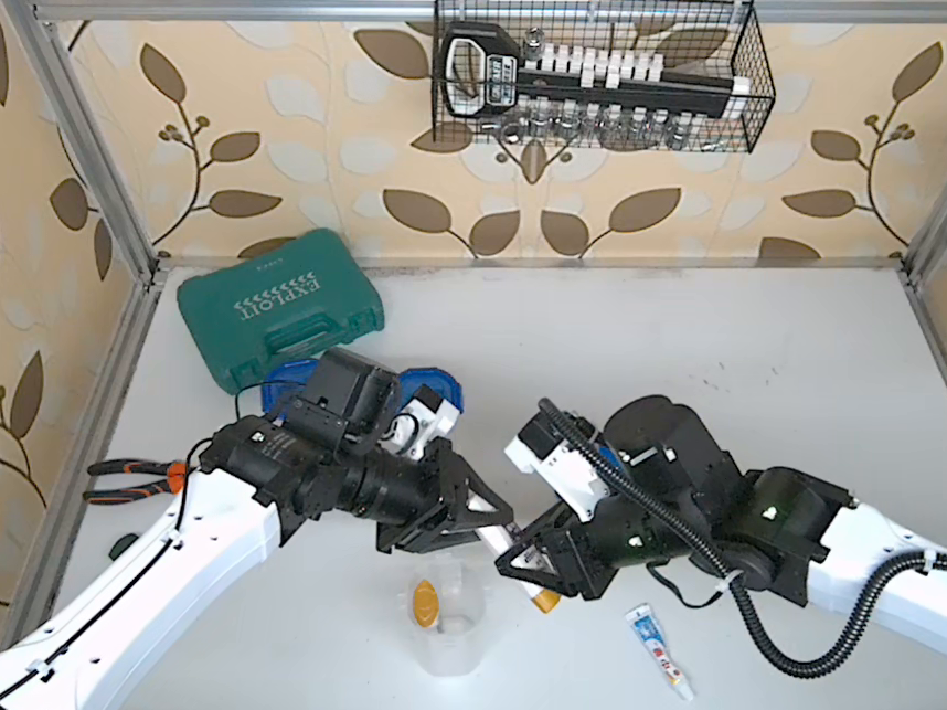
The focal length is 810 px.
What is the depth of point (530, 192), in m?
1.178
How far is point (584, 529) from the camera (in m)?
0.657
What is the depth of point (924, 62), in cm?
101.4
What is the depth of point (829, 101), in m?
1.052
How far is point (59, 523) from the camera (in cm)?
102.3
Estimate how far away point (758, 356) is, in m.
1.129
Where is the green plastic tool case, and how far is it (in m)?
(240, 321), 1.109 m
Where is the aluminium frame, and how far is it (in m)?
(48, 14), 0.955 m
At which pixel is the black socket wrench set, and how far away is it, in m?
(527, 80), 0.864 m
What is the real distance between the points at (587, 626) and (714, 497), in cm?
37.0
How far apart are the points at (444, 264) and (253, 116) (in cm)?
35.1
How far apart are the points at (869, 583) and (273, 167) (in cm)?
92.4
